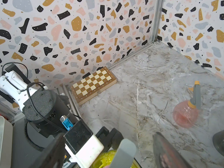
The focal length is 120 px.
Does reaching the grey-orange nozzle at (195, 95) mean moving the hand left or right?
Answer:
It's right for the grey-orange nozzle at (195, 95).
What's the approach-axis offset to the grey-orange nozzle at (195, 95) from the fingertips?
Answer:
About 28.2 cm, forward only.
